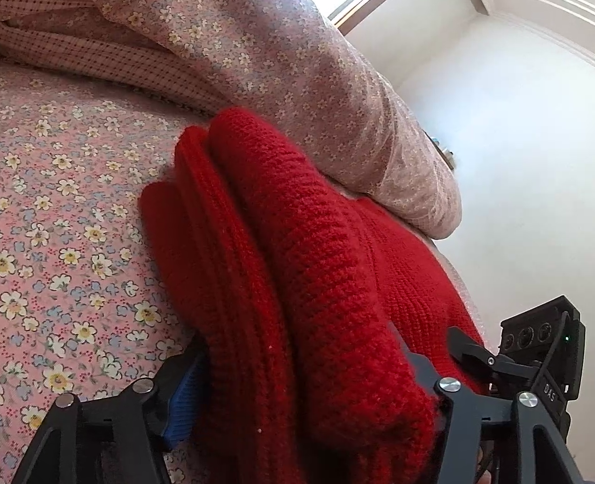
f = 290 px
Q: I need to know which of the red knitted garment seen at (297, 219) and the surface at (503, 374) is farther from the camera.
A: surface at (503, 374)
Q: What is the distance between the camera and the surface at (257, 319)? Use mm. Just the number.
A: 78
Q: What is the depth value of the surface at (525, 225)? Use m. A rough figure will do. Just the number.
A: 1.29
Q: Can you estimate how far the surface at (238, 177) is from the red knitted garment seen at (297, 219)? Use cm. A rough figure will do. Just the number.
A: 3
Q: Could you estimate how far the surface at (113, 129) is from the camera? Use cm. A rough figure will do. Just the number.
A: 15
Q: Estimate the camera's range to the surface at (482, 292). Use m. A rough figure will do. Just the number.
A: 1.40
